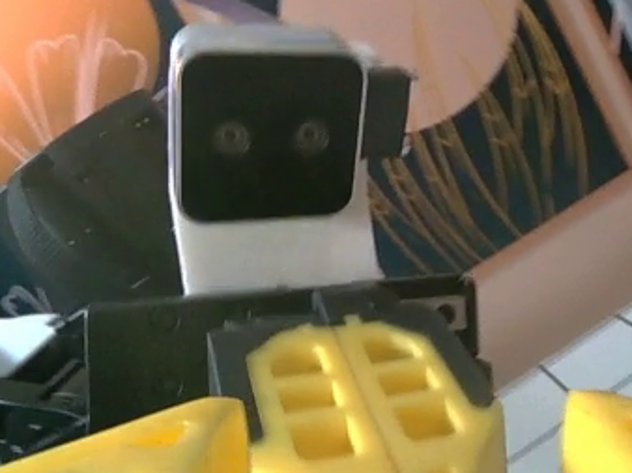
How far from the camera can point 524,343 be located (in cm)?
83.5

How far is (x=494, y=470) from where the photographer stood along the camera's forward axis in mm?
129

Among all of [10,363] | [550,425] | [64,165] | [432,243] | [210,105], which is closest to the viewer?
[210,105]

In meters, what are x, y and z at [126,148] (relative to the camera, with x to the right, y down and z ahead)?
(-0.061, -0.029, 0.245)

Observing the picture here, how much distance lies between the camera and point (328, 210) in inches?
7.08

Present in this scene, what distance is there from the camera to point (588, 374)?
72.2 centimetres

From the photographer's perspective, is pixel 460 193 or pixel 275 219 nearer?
pixel 275 219

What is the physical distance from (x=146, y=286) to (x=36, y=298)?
561 millimetres

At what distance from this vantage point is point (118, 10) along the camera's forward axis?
2.351 ft

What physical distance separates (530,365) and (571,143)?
0.250 metres

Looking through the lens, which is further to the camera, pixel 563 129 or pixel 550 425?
pixel 563 129

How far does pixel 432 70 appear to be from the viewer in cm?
76.9

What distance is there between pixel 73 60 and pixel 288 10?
21.4 centimetres

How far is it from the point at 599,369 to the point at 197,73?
66.3 centimetres

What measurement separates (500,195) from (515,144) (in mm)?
58

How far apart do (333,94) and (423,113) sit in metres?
0.629

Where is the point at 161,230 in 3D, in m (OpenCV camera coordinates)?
(-0.049, -0.002, 0.246)

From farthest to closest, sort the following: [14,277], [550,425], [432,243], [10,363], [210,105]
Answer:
1. [432,243]
2. [14,277]
3. [550,425]
4. [10,363]
5. [210,105]

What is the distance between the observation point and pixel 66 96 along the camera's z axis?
728mm

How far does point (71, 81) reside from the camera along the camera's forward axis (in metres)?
0.725

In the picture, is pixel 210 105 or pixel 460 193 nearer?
pixel 210 105

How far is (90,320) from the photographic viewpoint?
168 mm

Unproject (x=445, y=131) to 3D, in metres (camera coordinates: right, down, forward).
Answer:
(0.141, -0.113, 0.784)
